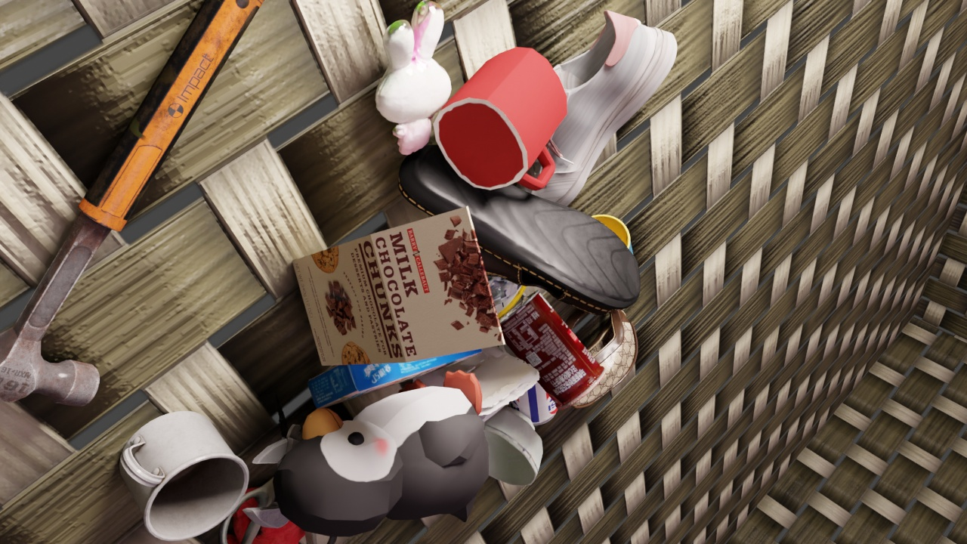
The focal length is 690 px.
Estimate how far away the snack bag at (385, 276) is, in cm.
53.6
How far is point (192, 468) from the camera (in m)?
0.528
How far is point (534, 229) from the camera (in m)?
0.621
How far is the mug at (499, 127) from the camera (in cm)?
60.7
